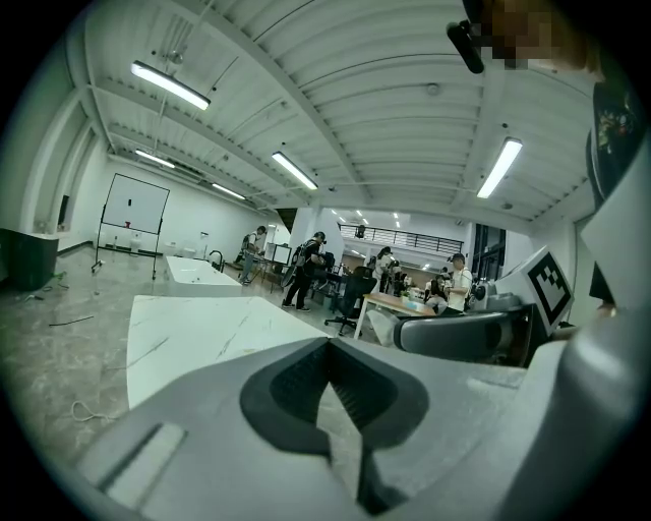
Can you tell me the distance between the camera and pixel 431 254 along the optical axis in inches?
227.04

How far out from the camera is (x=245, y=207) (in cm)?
484.1

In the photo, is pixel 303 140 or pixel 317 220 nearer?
pixel 303 140

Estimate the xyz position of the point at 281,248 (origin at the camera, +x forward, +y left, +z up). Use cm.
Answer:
(375.9, 115.3, 30.8)

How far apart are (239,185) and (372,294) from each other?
4.852 meters

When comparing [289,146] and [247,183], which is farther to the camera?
[247,183]

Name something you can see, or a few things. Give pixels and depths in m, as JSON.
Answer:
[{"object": "table", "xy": [193, 335], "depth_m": 0.376}]

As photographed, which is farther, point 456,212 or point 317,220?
point 317,220

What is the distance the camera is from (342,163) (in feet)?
7.357

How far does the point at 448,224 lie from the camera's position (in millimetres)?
5707

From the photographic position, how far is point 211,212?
13.888 feet

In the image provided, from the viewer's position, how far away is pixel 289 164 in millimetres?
2387

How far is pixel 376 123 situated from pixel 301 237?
354.9 cm

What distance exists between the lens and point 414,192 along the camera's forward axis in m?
2.819

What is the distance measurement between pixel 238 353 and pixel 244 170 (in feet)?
14.803

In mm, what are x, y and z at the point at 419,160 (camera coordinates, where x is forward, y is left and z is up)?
(1891, -1412, 1544)

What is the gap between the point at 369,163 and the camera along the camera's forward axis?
235.5 cm

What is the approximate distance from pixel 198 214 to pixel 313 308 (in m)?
4.663
